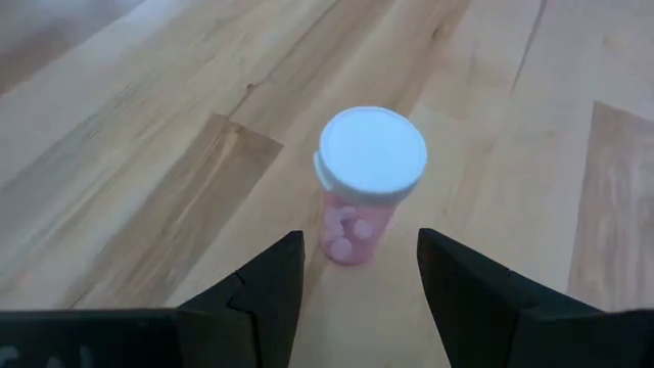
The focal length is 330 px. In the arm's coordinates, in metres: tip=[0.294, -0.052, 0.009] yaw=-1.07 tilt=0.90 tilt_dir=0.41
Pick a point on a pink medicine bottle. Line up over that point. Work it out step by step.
Pink medicine bottle: pixel (365, 184)
Where the gripper would land: (360, 244)
Error right in the picture ≈ -0.006 m
Error up in the picture ≈ 0.000 m
Picture right, in the arm's axes = (cos(yaw), sin(yaw)) = (cos(-1.07), sin(-1.07)) = (0.480, -0.877)
Picture up, in the arm's axes = (-sin(yaw), cos(yaw)) = (0.877, 0.480)
Move = error right * picture right + error up * picture up = -0.006 * (0.480, -0.877) + 0.000 * (0.877, 0.480) = (-0.003, 0.005) m
Goal = tip + move = (0.294, -0.052) + (-0.003, 0.005) = (0.291, -0.047) m
Length of the move = sqrt((-0.003)^2 + 0.005^2) = 0.006 m
Lined up before the move (within 0.02 m)? 0.006 < 0.02, so yes
